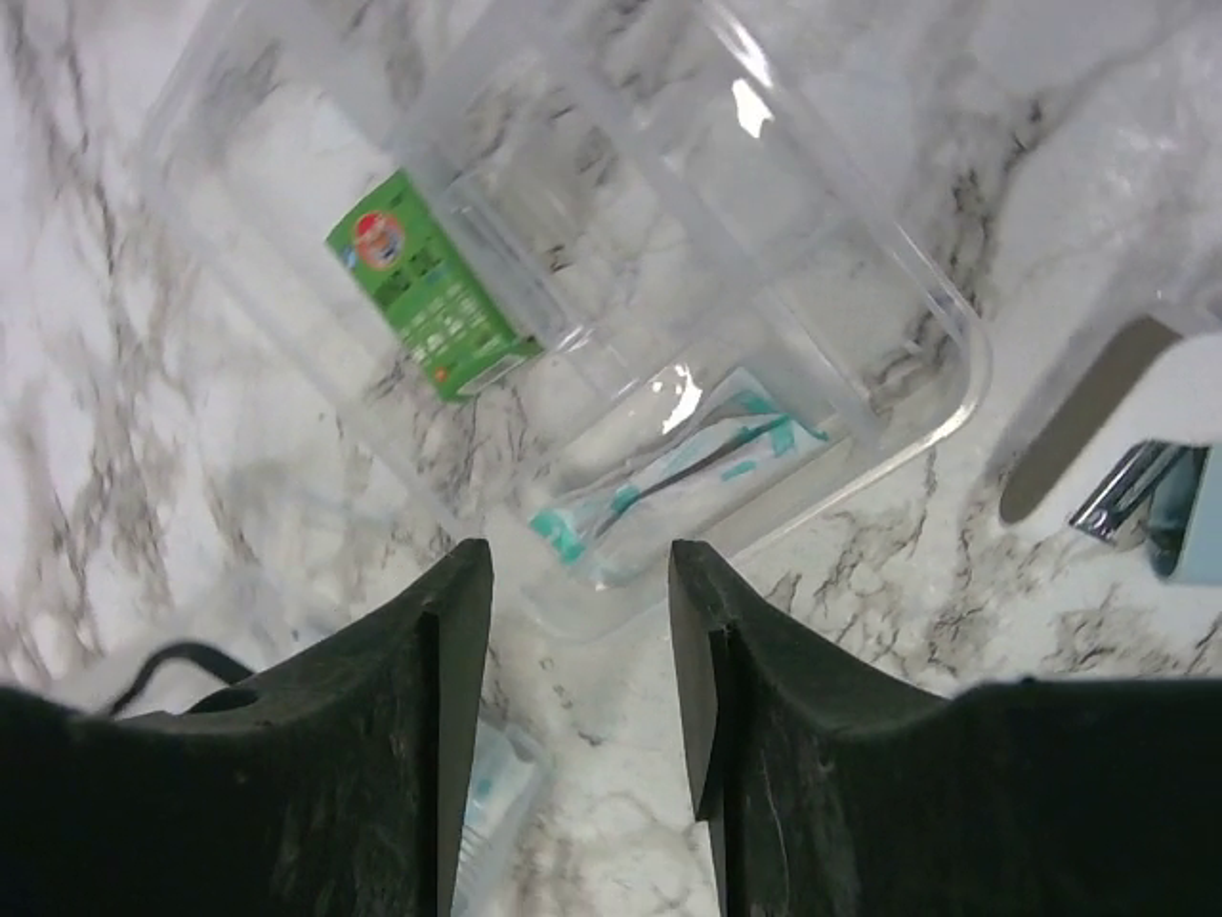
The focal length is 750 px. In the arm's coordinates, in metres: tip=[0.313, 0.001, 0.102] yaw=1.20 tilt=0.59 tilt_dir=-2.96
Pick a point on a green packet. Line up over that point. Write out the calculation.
Green packet: pixel (430, 287)
Going straight down, the gripper lands at: (683, 419)
Gap right in the picture ≈ -0.066 m
Gap up in the picture ≈ 0.039 m
Picture right, in the arm's axes = (cos(yaw), sin(yaw)) = (cos(1.20), sin(1.20)) = (0.362, 0.932)
Picture up, in the arm's axes = (-sin(yaw), cos(yaw)) = (-0.932, 0.362)
Move = gap right · picture right + gap up · picture up = -0.066 · (0.362, 0.932) + 0.039 · (-0.932, 0.362) = (-0.060, -0.047) m
New position = tip + move = (0.313, 0.001) + (-0.060, -0.047) = (0.253, -0.046) m
Length of the move = √((-0.060)² + (-0.047)²) = 0.076 m
Already lined up (within 0.02 m)? 0.076 ≥ 0.02, so no
